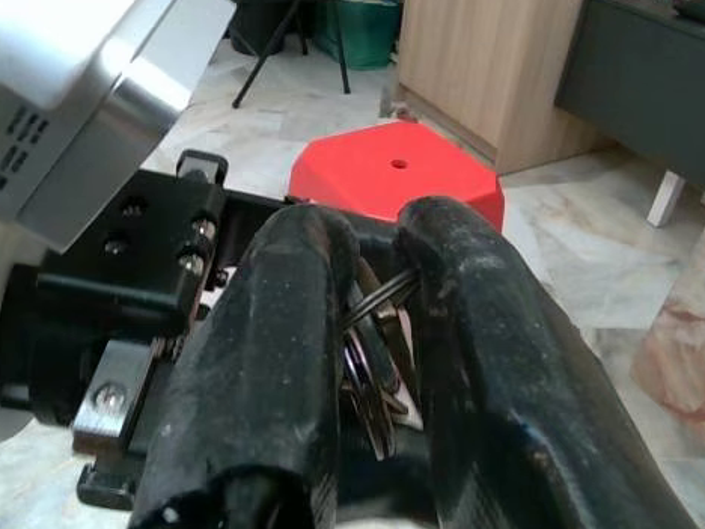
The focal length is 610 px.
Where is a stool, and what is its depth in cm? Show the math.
Pixel: (366, 172)
Edge pixels: (295, 163), (496, 179)
Apparent size = √((496 − 295)² + (179 − 163)²) = 202 px
Real size ≈ 31.0 cm
Depth = focal length × real size / apparent size = 610 × 31.0 / 202 = 93.6 cm
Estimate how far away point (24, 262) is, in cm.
11.4
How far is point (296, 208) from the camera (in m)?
0.087
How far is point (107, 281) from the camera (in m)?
0.116
